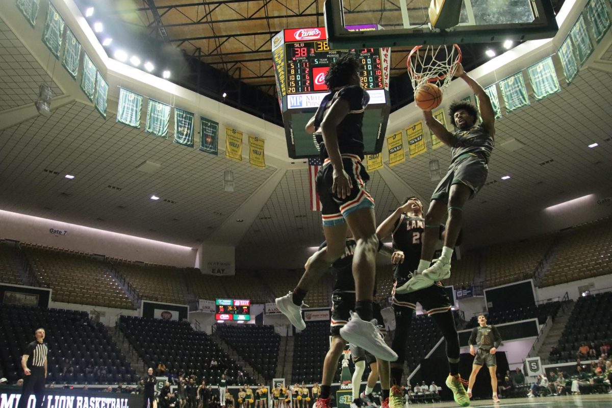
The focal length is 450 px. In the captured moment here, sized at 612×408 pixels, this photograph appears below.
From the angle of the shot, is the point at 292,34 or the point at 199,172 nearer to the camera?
the point at 292,34

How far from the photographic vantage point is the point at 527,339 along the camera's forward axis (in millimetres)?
20625

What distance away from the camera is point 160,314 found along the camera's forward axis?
26.2m

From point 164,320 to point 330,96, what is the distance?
23974mm

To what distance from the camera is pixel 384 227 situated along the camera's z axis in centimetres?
486

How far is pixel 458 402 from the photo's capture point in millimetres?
4387

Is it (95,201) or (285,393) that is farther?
(95,201)

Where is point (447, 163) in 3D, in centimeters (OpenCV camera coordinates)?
(632, -181, 2030)

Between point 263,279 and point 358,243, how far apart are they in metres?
30.6

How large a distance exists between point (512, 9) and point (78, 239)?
28341 mm

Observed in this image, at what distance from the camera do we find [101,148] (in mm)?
18234

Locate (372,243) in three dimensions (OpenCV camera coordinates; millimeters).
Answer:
(470, 275, 3209)

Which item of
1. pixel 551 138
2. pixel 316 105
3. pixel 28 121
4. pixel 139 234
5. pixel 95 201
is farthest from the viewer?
pixel 139 234

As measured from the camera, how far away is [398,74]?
2155 centimetres

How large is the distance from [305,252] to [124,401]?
23735 mm

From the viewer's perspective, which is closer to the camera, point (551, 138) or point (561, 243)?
point (551, 138)

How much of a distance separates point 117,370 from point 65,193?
9.73 meters

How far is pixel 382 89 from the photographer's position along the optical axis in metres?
11.5

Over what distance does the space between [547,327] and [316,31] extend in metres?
17.2

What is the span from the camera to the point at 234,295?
30.5 meters

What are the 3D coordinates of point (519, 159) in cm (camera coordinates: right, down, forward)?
(967, -200, 2061)

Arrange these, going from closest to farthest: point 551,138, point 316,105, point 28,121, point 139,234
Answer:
point 316,105
point 28,121
point 551,138
point 139,234

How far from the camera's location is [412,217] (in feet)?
17.6
